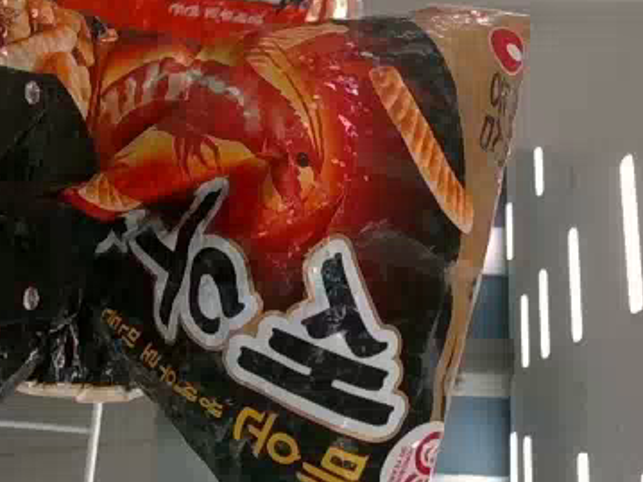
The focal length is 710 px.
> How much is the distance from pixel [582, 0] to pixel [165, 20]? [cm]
126.5 centimetres
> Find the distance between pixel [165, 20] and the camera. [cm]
27.9 centimetres
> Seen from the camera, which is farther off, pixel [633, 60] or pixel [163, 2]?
pixel [633, 60]
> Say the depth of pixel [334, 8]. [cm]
28.8 centimetres
